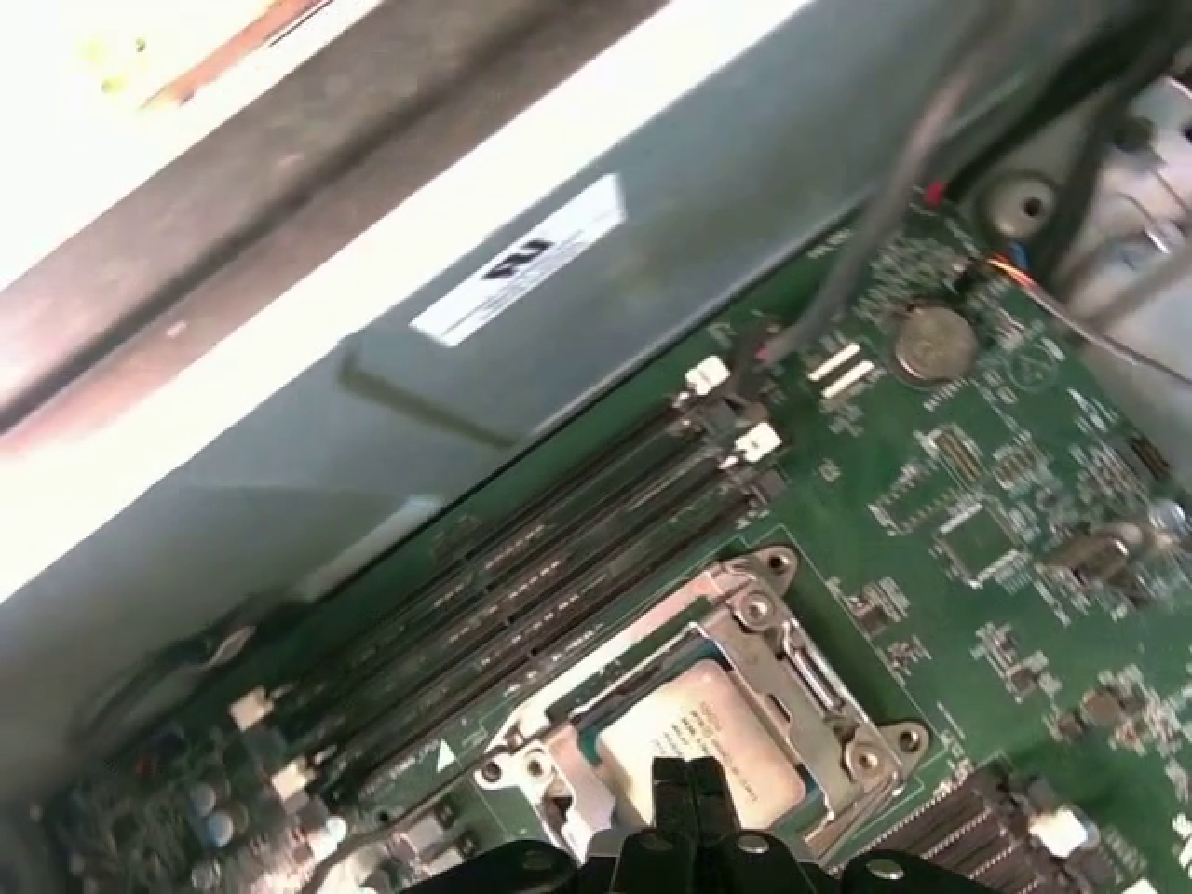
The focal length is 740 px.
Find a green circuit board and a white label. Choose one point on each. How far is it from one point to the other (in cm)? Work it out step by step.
Green circuit board: pixel (924, 507), depth ≈ 19.4 cm
White label: pixel (593, 213), depth ≈ 9.4 cm
Gap across the image ≈ 9.7 cm
Depth gap = 19.4 - 9.4 = 10.0 cm
Straight-line distance = √(gap across the image² + depth gap²) = √(9.7² + 10.0²) = 13.9 cm
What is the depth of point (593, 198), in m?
0.090
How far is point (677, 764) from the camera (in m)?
0.139
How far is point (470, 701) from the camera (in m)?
0.195
